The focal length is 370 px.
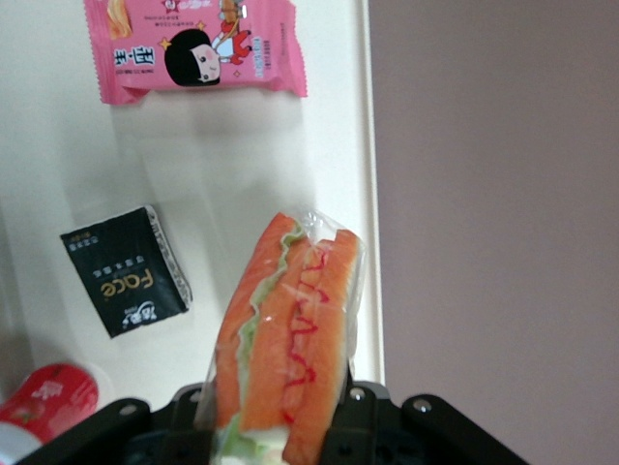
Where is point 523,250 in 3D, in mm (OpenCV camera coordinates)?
(166, 14, 292)

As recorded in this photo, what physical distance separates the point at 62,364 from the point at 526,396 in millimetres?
365

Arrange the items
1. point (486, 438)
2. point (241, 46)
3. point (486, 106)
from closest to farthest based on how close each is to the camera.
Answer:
point (486, 438) → point (241, 46) → point (486, 106)

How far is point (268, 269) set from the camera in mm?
158

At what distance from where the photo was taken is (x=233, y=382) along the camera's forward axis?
0.384 ft

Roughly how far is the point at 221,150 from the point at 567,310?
0.30 meters

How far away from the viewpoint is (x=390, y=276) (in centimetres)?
28.2

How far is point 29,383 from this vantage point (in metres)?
0.24

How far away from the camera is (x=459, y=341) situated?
0.979 feet

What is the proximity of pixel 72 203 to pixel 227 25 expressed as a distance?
0.15 metres

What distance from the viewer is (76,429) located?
0.309ft

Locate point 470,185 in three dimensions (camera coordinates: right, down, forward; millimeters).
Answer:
(117, -36, 278)

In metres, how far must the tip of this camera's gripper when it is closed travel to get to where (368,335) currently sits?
0.14

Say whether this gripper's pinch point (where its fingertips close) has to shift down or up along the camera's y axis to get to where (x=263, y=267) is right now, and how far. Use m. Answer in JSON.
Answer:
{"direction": "up", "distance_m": 0.038}

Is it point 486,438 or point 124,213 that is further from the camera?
point 124,213

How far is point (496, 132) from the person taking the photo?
0.900ft

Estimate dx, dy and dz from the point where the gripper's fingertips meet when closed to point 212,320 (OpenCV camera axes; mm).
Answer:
(-64, 10, 114)

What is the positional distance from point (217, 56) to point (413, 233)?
6.98 inches

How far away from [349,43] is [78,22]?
0.559ft

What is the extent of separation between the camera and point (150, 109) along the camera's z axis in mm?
241

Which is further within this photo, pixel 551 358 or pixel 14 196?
pixel 551 358

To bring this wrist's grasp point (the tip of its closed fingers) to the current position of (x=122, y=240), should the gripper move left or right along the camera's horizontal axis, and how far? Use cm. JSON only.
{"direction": "left", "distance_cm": 10.7}

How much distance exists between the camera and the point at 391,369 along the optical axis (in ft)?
0.97

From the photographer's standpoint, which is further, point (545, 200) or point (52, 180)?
point (545, 200)

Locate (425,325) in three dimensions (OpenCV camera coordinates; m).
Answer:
(0.087, 0.072, 0.292)

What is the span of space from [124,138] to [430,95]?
0.693 feet

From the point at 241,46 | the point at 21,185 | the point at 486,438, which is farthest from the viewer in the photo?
the point at 21,185
